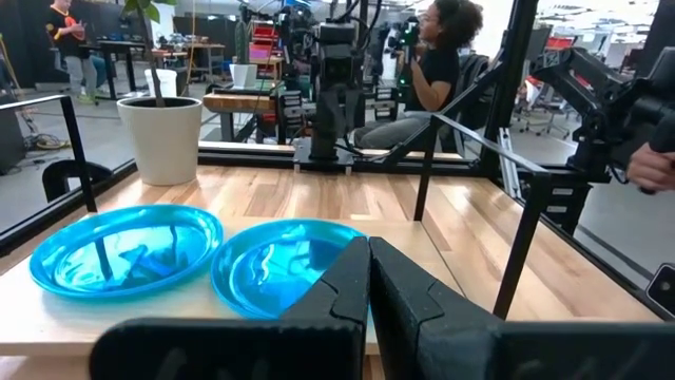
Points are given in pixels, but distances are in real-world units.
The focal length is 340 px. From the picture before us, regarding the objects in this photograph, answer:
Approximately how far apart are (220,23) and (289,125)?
15.510ft

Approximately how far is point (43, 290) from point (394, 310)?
338mm

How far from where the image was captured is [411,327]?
0.205 ft

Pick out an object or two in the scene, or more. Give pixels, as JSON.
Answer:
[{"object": "person", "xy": [438, 63]}]

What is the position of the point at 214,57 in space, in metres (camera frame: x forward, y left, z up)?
(4.673, 1.721, 1.857)

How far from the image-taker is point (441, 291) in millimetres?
69

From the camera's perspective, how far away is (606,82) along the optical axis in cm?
65.5

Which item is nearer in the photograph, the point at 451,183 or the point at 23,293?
the point at 23,293

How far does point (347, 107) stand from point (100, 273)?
14.28 inches

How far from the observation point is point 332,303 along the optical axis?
6.4 centimetres

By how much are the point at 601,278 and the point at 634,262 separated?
2.23 meters

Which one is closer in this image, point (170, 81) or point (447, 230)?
point (447, 230)

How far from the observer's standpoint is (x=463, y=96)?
689mm

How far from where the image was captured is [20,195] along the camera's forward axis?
2353 millimetres

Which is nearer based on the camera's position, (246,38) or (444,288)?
(444,288)

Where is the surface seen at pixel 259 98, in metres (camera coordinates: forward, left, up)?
(1.677, 0.392, 0.461)

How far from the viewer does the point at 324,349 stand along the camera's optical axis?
3.5 centimetres

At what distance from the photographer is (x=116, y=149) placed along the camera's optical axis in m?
3.15
